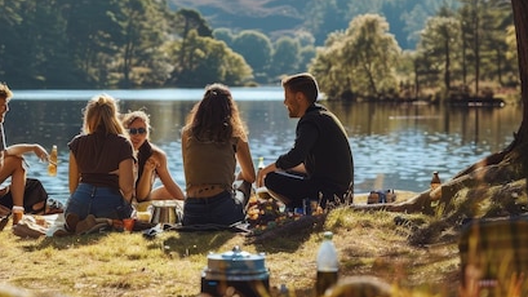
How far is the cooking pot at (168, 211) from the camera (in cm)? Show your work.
Endpoints: (150, 212), (182, 212)
Real size ≈ 25.2 cm
Apparent size = 182 − 150 = 32 px
Focal length ≈ 1070 px
Depth = focal length × real size / apparent size = 1070 × 25.2 / 32 = 842.6 cm
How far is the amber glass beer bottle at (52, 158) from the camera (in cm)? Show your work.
Endpoints: (54, 145), (51, 176)
Real size ≈ 29.5 cm
Apparent size = √((54 − 51)² + (176 − 145)²) = 31 px
Depth = focal length × real size / apparent size = 1070 × 29.5 / 31 = 1018.2 cm
